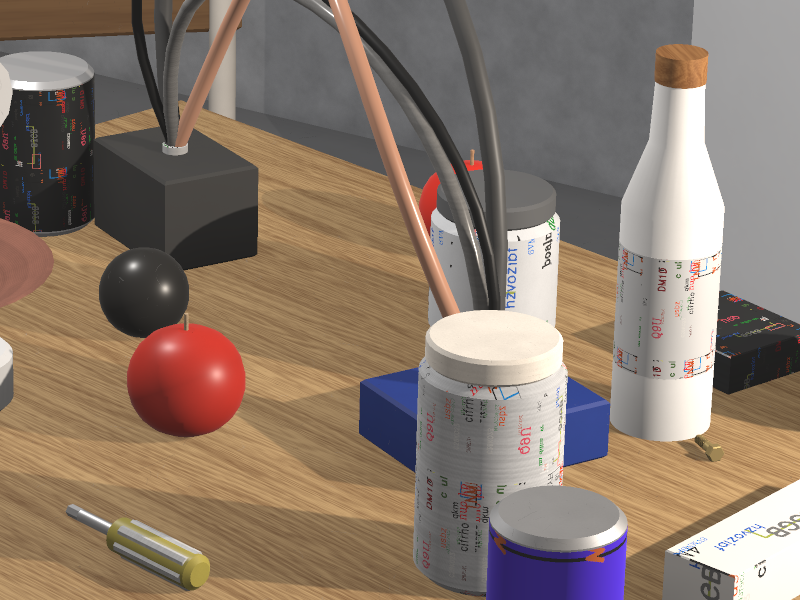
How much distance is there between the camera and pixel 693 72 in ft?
6.141

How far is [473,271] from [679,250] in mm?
120

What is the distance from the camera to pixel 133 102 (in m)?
5.192

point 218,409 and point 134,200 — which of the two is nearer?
point 218,409

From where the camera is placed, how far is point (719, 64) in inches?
132.60

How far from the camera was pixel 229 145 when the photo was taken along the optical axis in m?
2.402

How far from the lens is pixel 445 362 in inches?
67.30

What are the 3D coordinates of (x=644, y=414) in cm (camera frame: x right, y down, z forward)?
(14.4, 6.7, 193.8)

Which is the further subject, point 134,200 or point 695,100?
point 134,200

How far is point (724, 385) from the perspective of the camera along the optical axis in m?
2.007

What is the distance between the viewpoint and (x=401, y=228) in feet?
7.396

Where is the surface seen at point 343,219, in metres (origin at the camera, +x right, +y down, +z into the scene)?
(-0.039, -0.055, 2.268)

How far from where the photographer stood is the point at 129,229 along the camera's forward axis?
7.205 ft

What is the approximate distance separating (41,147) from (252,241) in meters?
0.154

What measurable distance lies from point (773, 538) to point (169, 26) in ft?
2.069

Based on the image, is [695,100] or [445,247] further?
[445,247]

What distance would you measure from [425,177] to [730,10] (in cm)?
160.0
